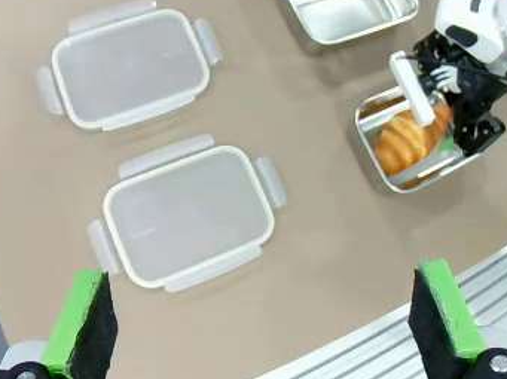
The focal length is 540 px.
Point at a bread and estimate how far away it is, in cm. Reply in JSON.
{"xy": [403, 143], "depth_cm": 67.3}
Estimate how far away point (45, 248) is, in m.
0.58
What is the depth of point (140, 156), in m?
0.64
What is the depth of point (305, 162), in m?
0.68
